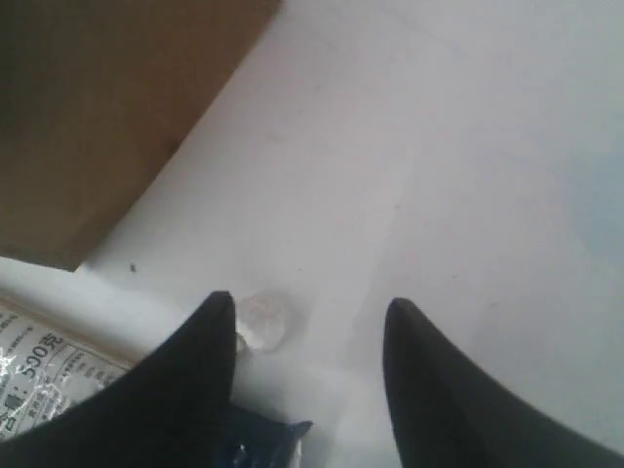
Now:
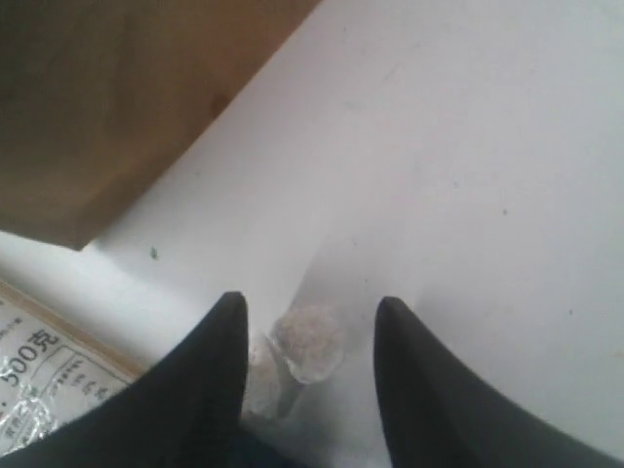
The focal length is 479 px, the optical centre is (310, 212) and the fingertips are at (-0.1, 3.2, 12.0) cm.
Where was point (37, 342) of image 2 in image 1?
[47, 343]
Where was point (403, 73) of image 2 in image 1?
[315, 111]
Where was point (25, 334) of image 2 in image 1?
[37, 338]
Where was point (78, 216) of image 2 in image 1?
[70, 243]
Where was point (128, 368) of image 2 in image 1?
[120, 356]
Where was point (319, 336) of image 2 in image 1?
[266, 315]
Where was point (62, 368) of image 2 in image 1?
[68, 360]
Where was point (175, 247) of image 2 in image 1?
[151, 262]
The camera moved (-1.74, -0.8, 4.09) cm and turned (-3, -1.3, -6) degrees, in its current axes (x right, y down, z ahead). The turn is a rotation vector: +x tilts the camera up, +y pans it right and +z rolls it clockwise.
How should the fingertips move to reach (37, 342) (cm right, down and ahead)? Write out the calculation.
In image 1: (47, 343)
Lens distortion: small
Without the rotation = (47, 343) rotated by (3, 1.3, 6) degrees = (53, 288)
Parallax in y = 288 − 342 = -54 px
Pixels from centre = 288 − 212 = 76 px
Depth = (focal length × move down − pixels from centre × move ahead) ÷ parallax = (479 × (-0.8) − 76 × 4.09) ÷ (-54) = (-383.2 − 310.84) ÷ (-54) = -694.04 ÷ (-54) = 12.9 cm
Right of the camera = (x − centre x) × depth ÷ focal length = (37 − 310) × 12.9 ÷ 479 = -7.4 cm
Down from the camera = (y − centre y) × depth ÷ focal length = (342 − 212) × 12.9 ÷ 479 = 3.5 cm
From the fingertips = (right, down, depth) − fingertips = (-7.4, 3.5, 12.9) − (-0.1, 3.2, 12.0) = (-7.3, 0.3, 0.9) cm
Between the fingers? no
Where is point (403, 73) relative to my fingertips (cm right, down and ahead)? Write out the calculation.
In image 1: (315, 111)
Lens distortion: small
Without the rotation = (315, 111) rotated by (3, 1.3, 6) degrees = (338, 86)
Parallax in x = 338 − 403 = -65 px
Pixels from centre = 338 − 310 = 28 px
Depth = (focal length × move right − pixels from centre × move ahead) ÷ parallax = (479 × (-1.74) − 28 × 4.09) ÷ (-65) = (-833.46 − 114.52) ÷ (-65) = -947.98 ÷ (-65) = 14.6 cm
Right of the camera = (x − centre x) × depth ÷ focal length = (403 − 310) × 14.6 ÷ 479 = 2.8 cm
Down from the camera = (y − centre y) × depth ÷ focal length = (73 − 212) × 14.6 ÷ 479 = -4.2 cm
From the fingertips = (right, down, depth) − fingertips = (2.8, -4.2, 14.6) − (-0.1, 3.2, 12.0) = (2.9, -7.4, 2.6) cm
Between the fingers? no
